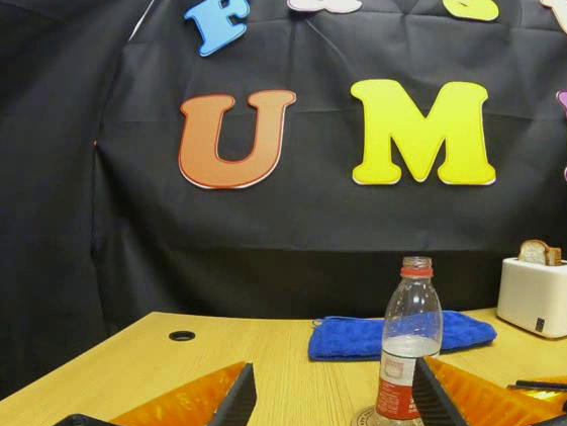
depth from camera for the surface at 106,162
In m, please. 0.729 m from the camera.
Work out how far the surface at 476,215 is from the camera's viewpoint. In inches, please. 24.2 in or so.
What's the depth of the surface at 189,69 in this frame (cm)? That's 77.4 cm.
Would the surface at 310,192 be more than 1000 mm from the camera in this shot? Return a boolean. False
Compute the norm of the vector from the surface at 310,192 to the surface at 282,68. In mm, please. It's about 383 mm.
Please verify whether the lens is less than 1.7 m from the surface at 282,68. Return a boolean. True
